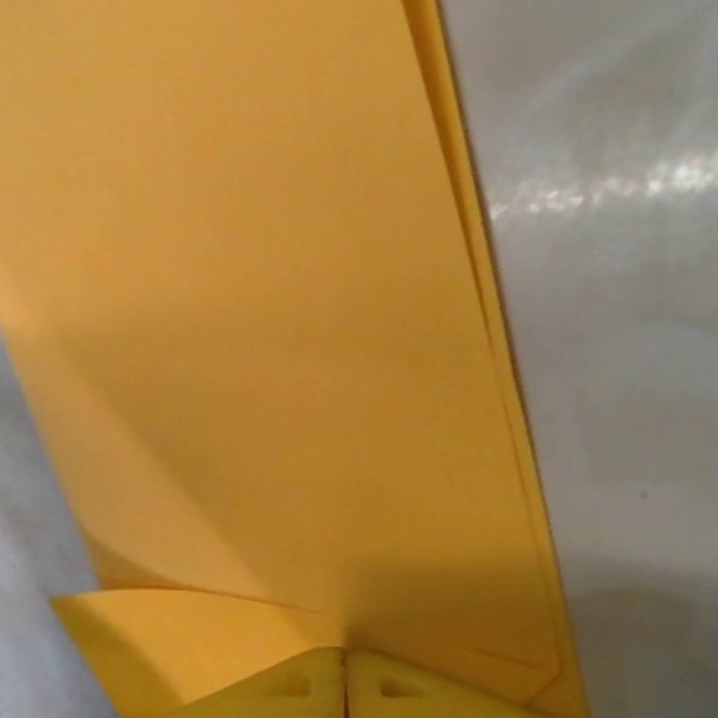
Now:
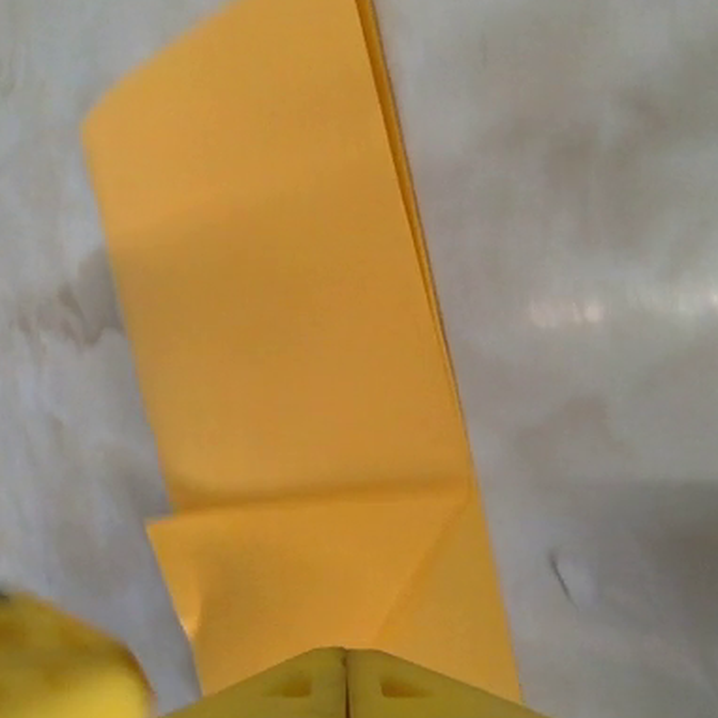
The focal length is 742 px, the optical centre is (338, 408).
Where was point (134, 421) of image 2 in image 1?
[12, 456]
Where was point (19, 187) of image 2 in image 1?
out of view
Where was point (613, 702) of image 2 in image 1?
out of view
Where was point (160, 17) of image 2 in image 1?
out of view
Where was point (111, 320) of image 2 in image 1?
out of view
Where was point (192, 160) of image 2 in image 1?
[12, 109]
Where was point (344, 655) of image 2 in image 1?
on the gripper
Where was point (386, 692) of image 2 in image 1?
on the gripper
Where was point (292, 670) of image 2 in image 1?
on the gripper
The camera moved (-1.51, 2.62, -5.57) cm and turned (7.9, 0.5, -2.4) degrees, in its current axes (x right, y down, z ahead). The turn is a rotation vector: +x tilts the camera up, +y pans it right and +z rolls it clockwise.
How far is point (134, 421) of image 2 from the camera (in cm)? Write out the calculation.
Same point in image 1: (12, 456)
Lens distortion: small
Without the rotation = (12, 456) rotated by (-7.9, -0.5, 2.4) degrees = (-5, 546)
Disparity in x = -5 − 134 = -139 px
Pixels from centre = -5 − 338 = -343 px
Depth = (focal length × move right − pixels from centre × move ahead) / disparity = (742 × (-1.51) − (-343) × (-5.57)) / (-139) = (-1120.42 − 1910.51) / (-139) = -3030.93 / (-139) = 21.8 cm
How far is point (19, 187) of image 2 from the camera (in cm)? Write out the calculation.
Same point in image 1: out of view, so can't triangulate
Depth ≈ 23.9 cm
